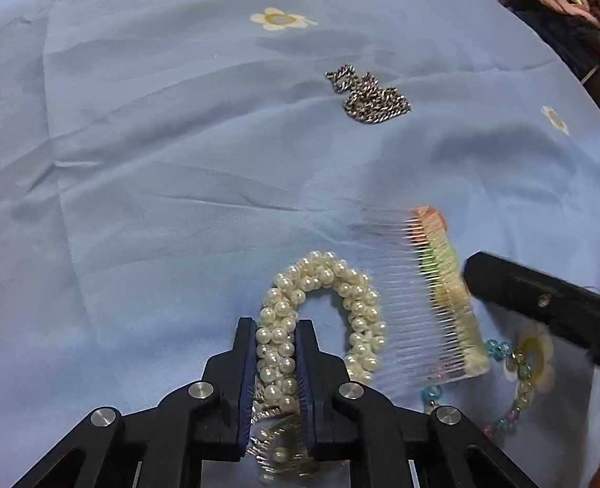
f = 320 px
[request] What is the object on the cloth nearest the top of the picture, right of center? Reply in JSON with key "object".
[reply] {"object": "silver chain"}
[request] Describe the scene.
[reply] A black gripper is closed around one side of a pearl bead bracelet above a light blue cloth printed with flowers. A clear comb with a colorful decorated spine and a bracelet of colored beads are nearby, and a silver chain lies farther back. Another black mechanical part reaches in from the right.
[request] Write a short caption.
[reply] Gripper holding a pearl bead bracelet
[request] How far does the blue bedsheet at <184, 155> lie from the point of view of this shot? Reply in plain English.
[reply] I'd say 0.144 meters.
